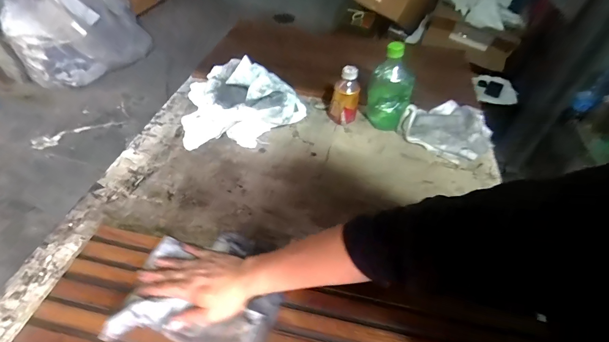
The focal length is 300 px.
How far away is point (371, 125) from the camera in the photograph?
2.468 feet

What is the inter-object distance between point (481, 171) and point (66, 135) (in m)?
2.123

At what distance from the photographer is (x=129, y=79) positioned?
6.597 feet

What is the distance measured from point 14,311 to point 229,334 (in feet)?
1.029

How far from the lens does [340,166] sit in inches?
25.08

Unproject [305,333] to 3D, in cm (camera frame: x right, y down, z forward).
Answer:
(0.2, 21.9, 40.9)

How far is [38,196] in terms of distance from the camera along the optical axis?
1.589 m

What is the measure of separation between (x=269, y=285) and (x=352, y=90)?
1.514ft

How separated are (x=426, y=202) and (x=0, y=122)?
2.569m

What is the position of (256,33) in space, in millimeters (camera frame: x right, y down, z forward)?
(-165, -477, 1049)

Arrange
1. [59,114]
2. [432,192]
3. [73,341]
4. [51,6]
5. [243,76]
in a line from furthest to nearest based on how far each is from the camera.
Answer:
[59,114] > [51,6] > [243,76] > [432,192] > [73,341]

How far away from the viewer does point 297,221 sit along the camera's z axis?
541 mm

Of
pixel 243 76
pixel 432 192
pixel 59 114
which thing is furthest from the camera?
pixel 59 114

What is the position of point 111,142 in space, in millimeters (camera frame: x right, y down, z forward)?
(-1166, -171, 1827)

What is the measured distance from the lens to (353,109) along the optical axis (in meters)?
0.711

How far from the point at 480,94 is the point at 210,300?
231.2 cm

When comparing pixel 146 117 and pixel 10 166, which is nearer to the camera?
pixel 10 166

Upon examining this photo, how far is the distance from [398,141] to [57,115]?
90.30 inches

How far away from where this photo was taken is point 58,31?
1849 mm

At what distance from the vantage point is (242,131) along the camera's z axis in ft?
2.183

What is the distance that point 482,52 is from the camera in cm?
225.7

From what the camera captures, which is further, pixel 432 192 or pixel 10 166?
pixel 10 166

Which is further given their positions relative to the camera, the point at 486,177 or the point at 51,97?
the point at 51,97
